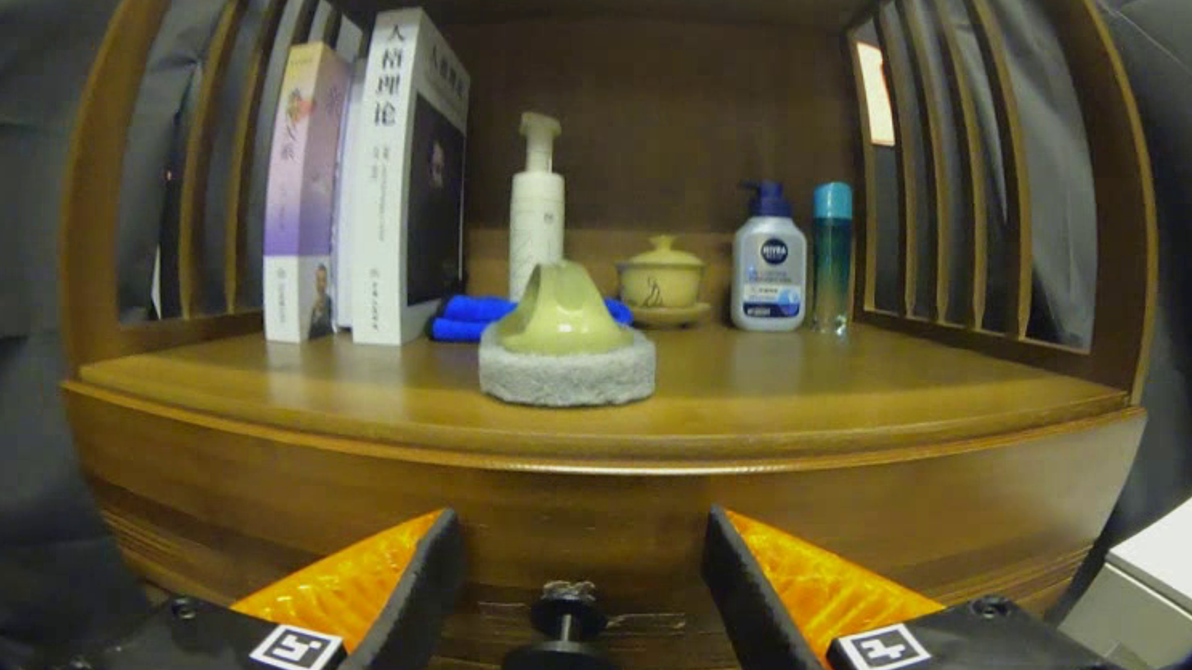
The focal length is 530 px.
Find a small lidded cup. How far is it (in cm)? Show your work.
Location: (661, 282)
Edge pixels: (619, 285), (702, 278)
Size in the image = √((702 - 619)² + (285 - 278)²) = 83 px
Real size ≈ 6.7 cm
Distance = focal length · real size / size in the image = 530 · 6.7 / 83 = 42.8 cm
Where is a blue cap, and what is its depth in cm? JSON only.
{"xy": [769, 202], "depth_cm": 40.7}
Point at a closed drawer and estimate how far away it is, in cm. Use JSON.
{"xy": [583, 542], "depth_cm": 15.3}
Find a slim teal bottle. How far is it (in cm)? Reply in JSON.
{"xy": [831, 254], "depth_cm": 41.3}
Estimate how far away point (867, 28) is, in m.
0.414
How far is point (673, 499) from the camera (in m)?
0.152
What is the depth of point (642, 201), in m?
0.497
